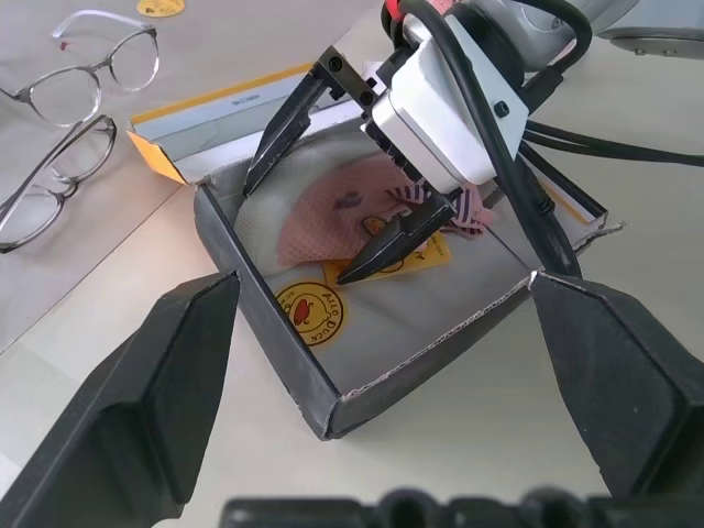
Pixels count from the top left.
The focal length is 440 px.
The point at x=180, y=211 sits 0.262 meters from the camera.
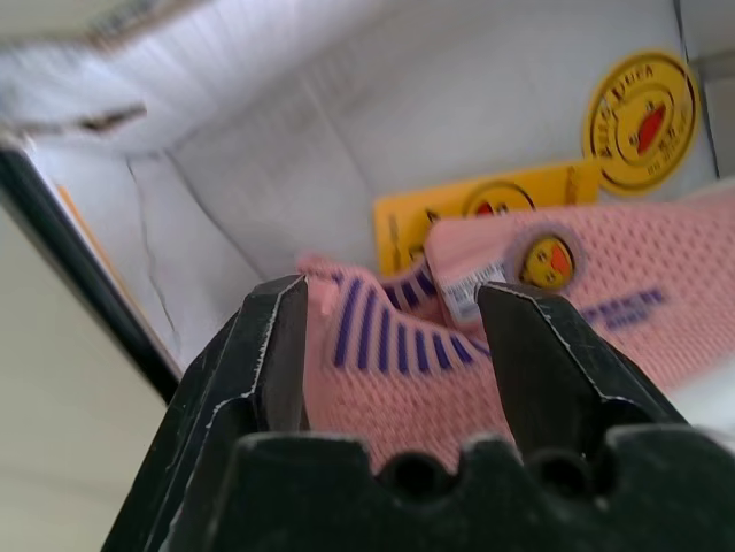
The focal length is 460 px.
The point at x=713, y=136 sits 0.157 meters from the camera.
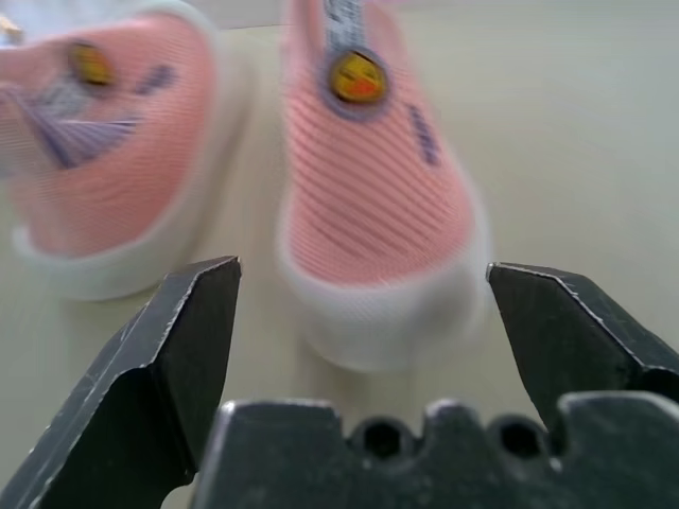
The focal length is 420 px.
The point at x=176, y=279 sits 0.077 meters from the camera.
